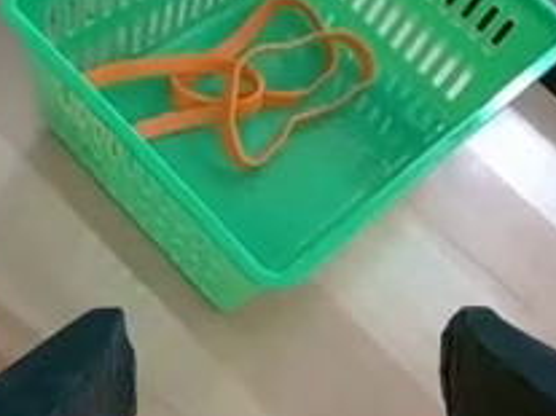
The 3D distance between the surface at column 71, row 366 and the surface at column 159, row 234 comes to 0.17 m.
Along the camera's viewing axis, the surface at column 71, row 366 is 0.08 m out.
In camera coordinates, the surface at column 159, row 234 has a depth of 0.26 m.
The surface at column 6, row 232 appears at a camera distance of 0.26 m.
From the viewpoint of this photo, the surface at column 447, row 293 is 0.29 m away.
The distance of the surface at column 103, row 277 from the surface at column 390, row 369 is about 0.09 m.
